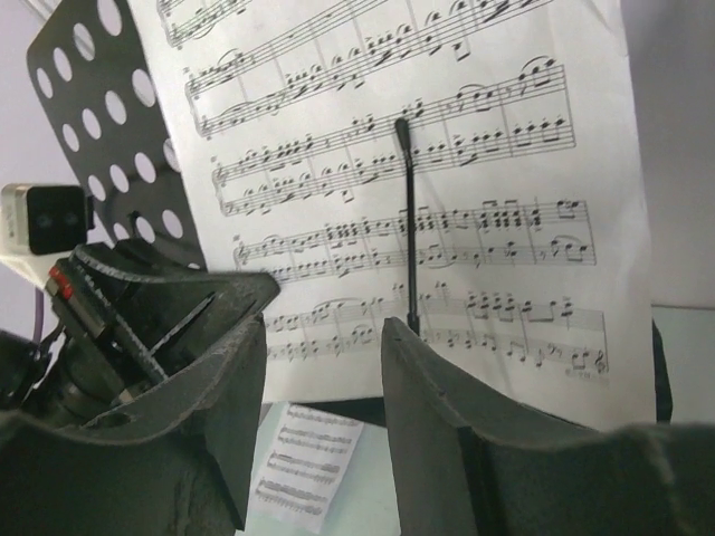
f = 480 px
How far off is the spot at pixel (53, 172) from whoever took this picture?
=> 76.5 cm
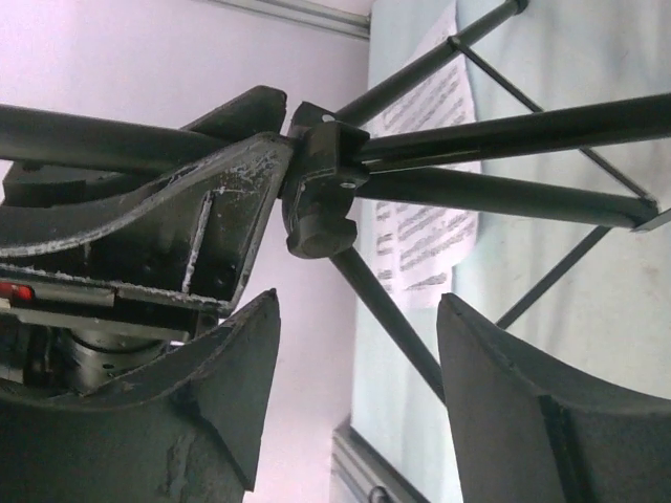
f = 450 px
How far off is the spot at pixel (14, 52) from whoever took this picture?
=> 65.0 cm
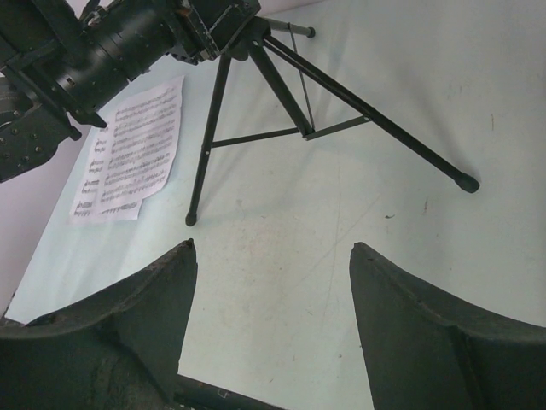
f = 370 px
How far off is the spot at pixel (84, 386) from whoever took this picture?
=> 6.2 cm
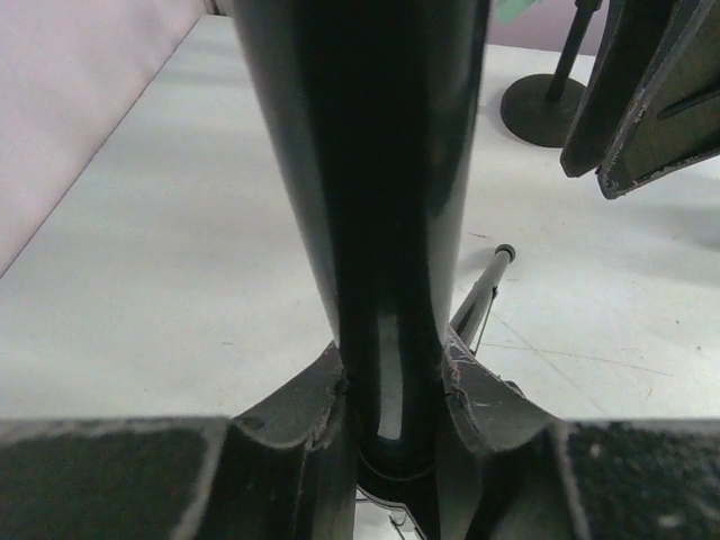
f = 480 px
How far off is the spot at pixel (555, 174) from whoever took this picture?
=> 49.3 cm
